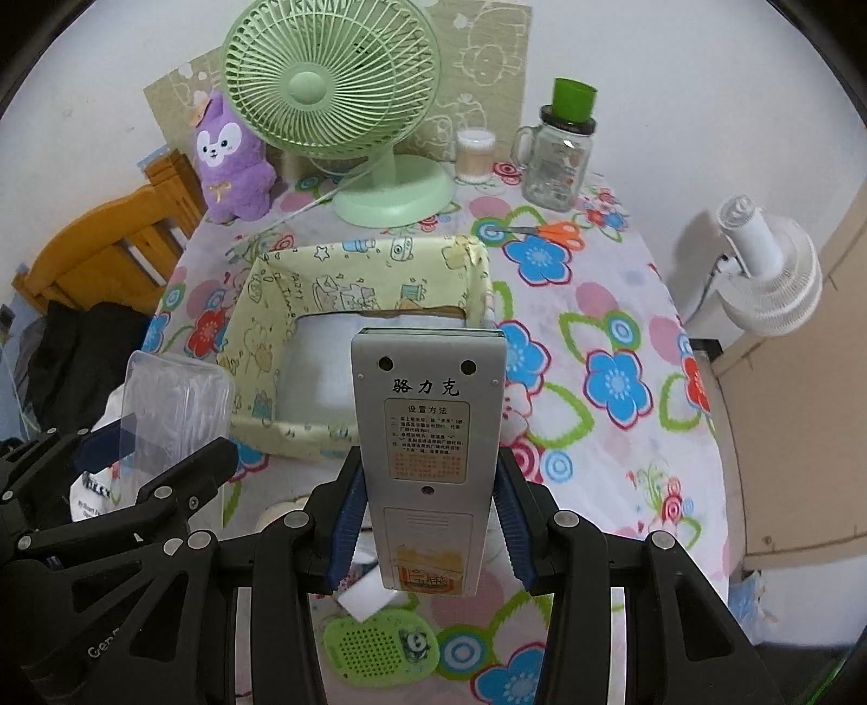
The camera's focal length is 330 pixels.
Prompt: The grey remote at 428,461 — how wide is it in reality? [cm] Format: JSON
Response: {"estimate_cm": 4.2}

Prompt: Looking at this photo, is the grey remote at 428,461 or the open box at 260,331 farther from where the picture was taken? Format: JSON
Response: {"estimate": "open box"}

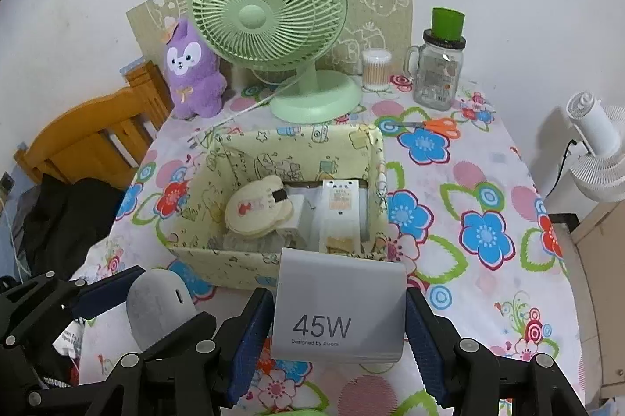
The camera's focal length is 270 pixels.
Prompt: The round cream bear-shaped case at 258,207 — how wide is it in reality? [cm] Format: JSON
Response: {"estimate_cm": 7.7}

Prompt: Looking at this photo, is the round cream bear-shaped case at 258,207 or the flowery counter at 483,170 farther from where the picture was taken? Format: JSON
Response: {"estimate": "flowery counter"}

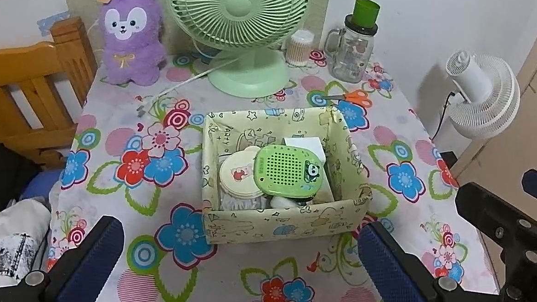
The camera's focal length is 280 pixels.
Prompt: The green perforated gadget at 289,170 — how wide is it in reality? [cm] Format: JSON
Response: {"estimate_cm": 9.6}

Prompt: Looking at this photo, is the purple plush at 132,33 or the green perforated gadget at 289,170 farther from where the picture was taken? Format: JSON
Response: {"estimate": "purple plush"}

